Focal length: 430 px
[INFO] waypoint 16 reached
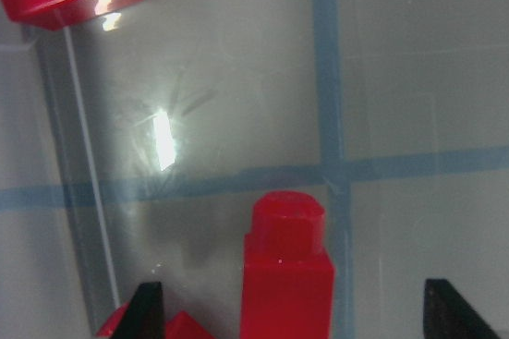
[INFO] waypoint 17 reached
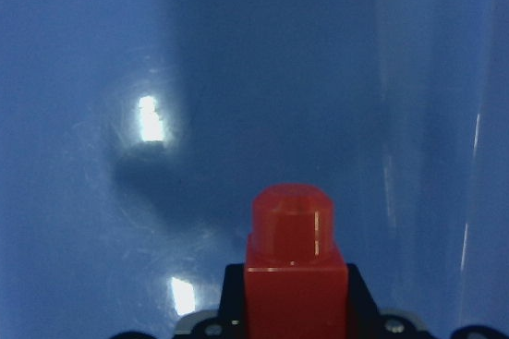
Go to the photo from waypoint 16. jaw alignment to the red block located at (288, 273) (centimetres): left: 0.2 and up: 1.3
